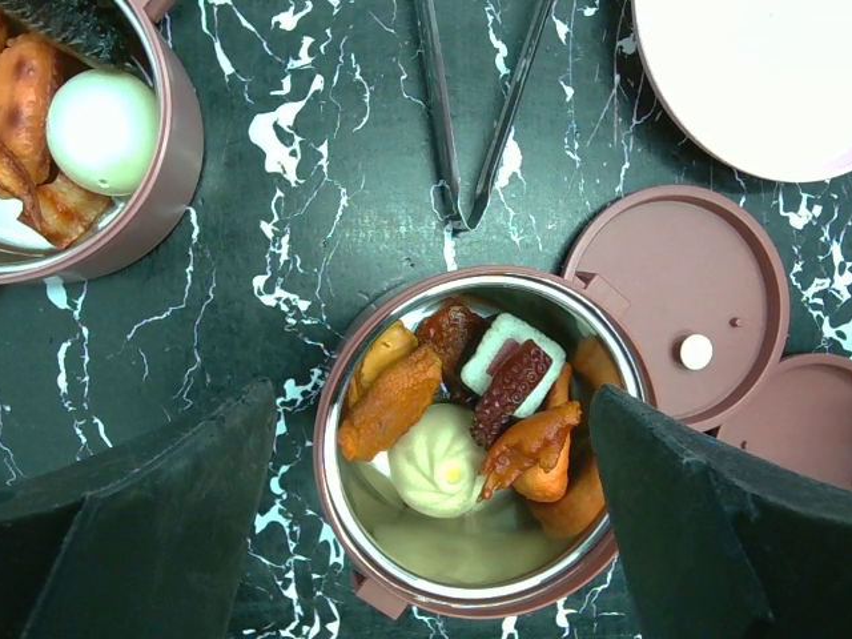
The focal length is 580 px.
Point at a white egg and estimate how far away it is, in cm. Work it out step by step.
Position in the image: (103, 119)
Edges: (83, 186), (121, 72)
Size in the image = √((121 - 83)² + (186 - 72)²) = 120 px
Physical size ≈ 5.0 cm
Distance from the camera = focal length · physical size / size in the image = 580 · 5.0 / 120 = 24.2 cm
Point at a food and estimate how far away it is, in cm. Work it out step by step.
Position in the image: (435, 455)
Edges: (436, 404), (436, 517)
Size in the image = 517 - 404 = 113 px
Physical size ≈ 5.6 cm
Distance from the camera = focal length · physical size / size in the image = 580 · 5.6 / 113 = 28.7 cm
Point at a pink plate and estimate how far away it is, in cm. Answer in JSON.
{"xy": [792, 79], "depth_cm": 34.0}
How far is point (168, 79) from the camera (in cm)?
22.7
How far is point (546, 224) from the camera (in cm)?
32.7
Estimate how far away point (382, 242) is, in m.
0.311
